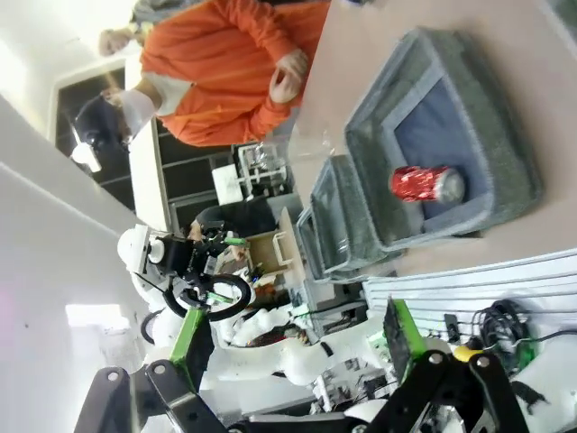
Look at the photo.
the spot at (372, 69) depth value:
0.544 metres.
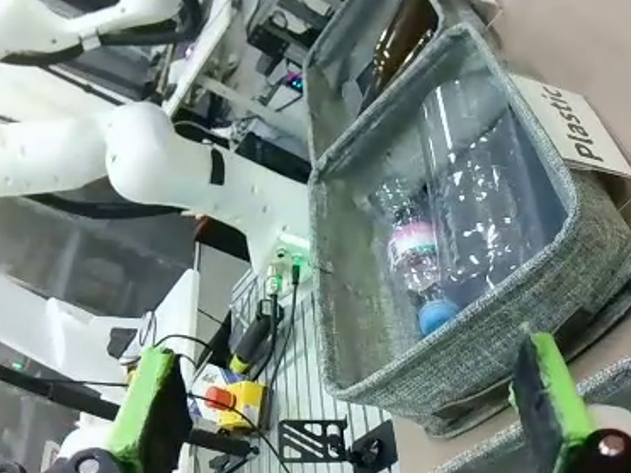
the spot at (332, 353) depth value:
0.451 metres.
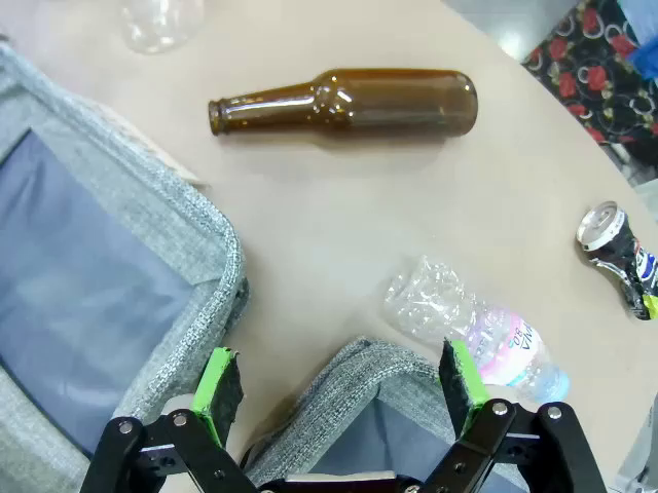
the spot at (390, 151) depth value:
0.285 metres.
